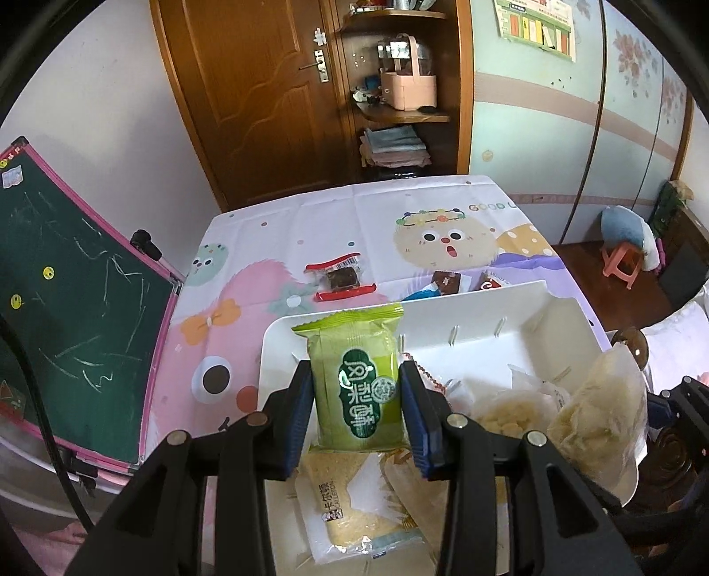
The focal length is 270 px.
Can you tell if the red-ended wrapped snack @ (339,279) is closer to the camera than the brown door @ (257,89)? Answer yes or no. yes
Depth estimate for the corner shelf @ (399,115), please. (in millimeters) 808 mm
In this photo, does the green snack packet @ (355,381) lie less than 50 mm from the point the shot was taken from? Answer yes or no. no
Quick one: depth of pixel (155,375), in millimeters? 477 mm
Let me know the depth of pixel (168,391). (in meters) 0.301 m
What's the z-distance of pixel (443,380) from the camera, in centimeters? 27.1 cm
